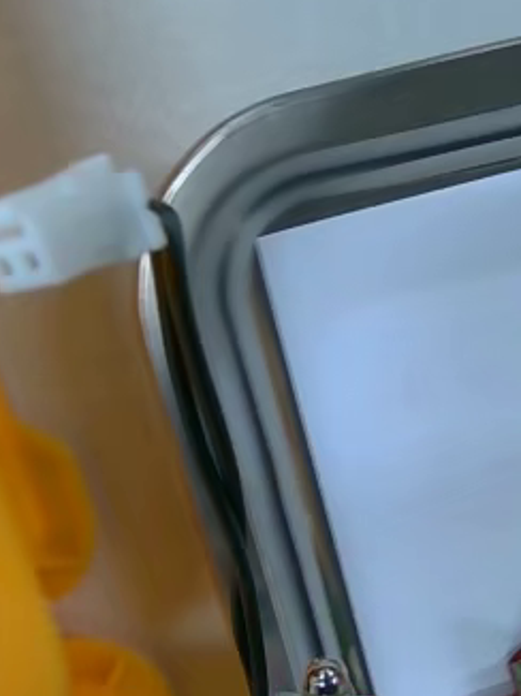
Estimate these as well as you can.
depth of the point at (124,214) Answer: Roughly 0.162 m from the viewpoint.
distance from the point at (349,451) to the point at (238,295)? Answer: Approximately 0.048 m.
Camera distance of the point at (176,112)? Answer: The camera is 0.188 m from the point at (176,112).
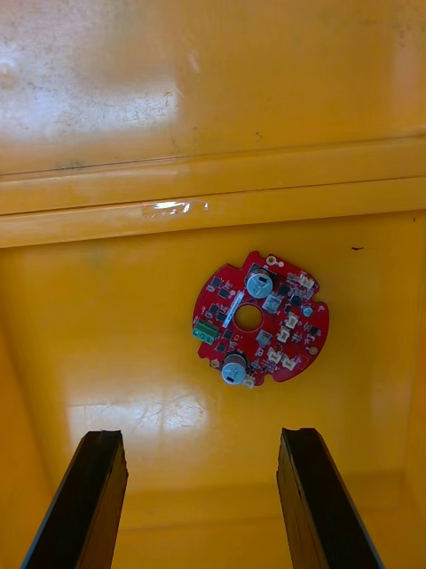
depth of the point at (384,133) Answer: Roughly 0.214 m from the viewpoint.
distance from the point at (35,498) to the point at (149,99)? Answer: Approximately 0.313 m.
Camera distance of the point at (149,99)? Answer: The camera is 0.208 m from the point at (149,99).
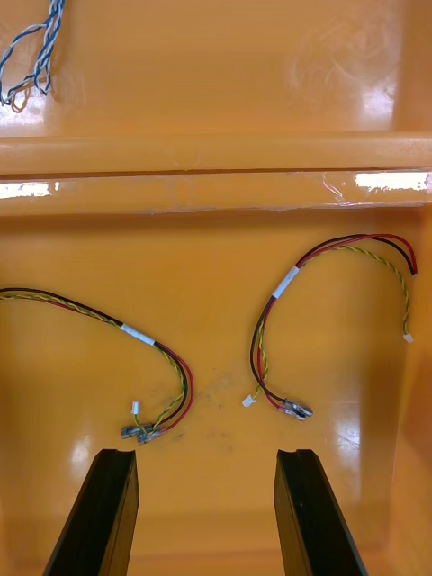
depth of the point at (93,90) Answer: Roughly 0.202 m from the viewpoint.
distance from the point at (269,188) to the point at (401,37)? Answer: Approximately 0.138 m.
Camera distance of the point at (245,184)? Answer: The camera is 0.156 m from the point at (245,184).
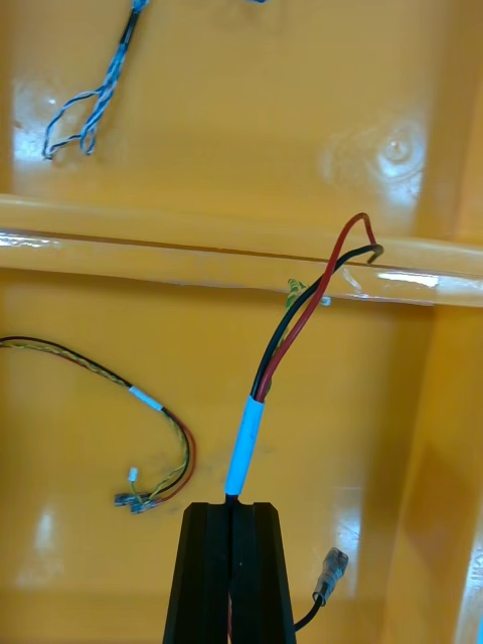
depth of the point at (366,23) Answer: Roughly 0.231 m from the viewpoint.
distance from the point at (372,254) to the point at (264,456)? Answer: Approximately 0.155 m.
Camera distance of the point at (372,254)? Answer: The camera is 0.189 m from the point at (372,254).
